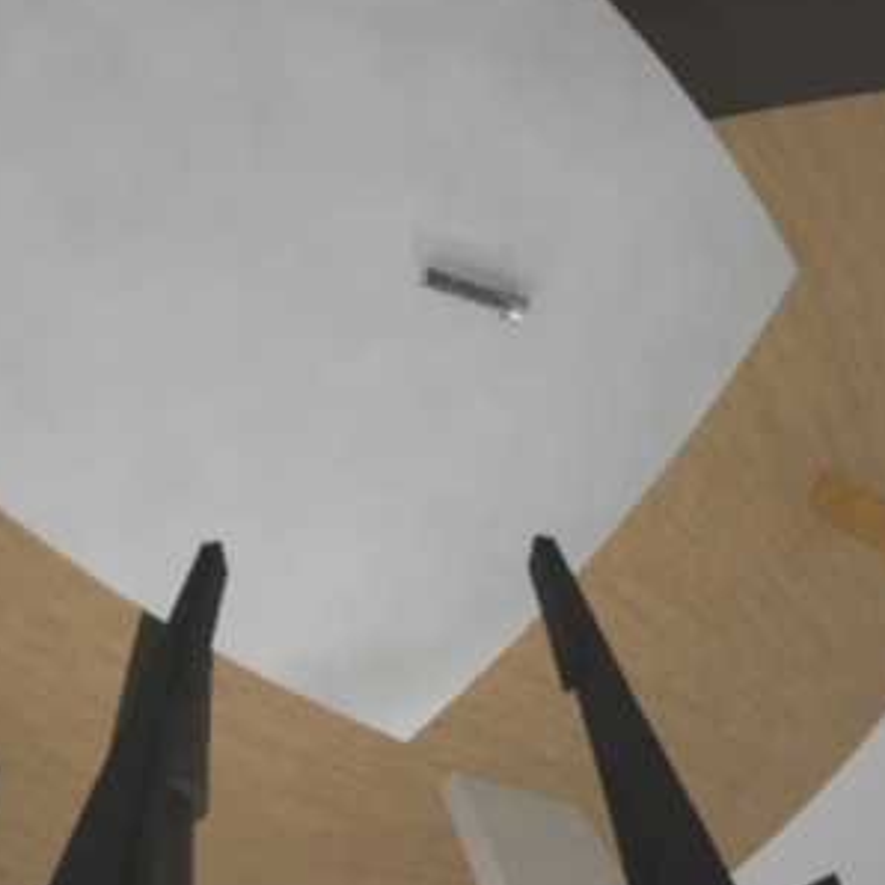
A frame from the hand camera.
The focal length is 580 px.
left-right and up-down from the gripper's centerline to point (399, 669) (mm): 18 right, 274 down
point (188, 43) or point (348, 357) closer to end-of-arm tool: point (348, 357)
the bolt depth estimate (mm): 318
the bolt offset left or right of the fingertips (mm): 60 right
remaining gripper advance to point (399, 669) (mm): 152
